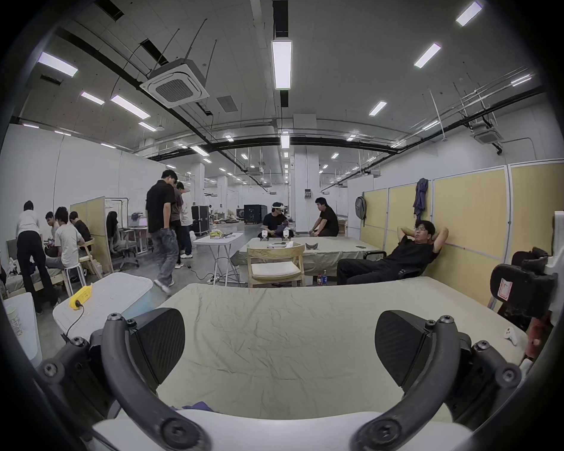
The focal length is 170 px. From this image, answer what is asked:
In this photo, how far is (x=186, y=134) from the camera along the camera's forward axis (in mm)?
6101

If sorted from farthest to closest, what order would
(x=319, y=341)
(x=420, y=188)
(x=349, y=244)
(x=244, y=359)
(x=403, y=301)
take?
(x=349, y=244) → (x=420, y=188) → (x=403, y=301) → (x=319, y=341) → (x=244, y=359)

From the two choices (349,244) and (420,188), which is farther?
(349,244)

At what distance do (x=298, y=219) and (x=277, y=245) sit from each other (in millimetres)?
4612

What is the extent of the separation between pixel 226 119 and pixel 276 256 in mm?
7622

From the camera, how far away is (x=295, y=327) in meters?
0.715

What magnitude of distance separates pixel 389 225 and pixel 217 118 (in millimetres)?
7746

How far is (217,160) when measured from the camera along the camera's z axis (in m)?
7.545

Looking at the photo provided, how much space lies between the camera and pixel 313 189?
266.34 inches

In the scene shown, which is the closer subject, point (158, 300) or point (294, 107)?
point (158, 300)

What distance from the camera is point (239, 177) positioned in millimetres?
8020

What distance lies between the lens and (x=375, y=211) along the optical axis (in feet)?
9.159

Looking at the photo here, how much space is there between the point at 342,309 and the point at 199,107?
776.4cm

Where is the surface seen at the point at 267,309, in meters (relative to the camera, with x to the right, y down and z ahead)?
(-0.079, 0.470, 0.875)

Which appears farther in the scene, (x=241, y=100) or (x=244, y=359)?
(x=241, y=100)

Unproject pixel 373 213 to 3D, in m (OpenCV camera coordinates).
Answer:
(1.694, -0.227, 2.869)

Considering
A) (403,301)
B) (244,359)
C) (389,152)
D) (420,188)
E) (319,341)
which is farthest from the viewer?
(389,152)

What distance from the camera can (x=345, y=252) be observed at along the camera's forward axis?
2.089 meters

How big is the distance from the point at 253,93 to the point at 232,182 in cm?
436.3

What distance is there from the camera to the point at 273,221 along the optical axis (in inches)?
134.05

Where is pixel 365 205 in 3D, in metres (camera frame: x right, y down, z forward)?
(1.682, -0.401, 3.142)

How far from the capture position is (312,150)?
6.627 m

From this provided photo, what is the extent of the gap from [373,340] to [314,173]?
22.226ft
